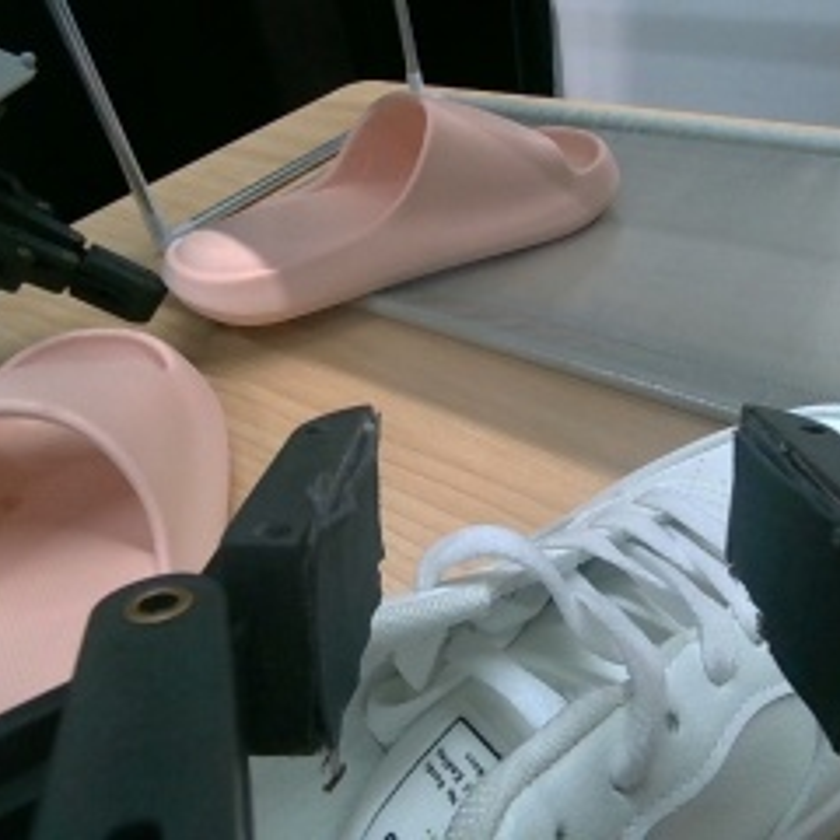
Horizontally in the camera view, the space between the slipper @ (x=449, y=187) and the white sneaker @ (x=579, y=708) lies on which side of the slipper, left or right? right
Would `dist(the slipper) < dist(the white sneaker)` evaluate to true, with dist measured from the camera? no
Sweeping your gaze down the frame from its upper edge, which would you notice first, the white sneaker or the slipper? the slipper
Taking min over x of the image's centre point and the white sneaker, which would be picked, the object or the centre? the centre
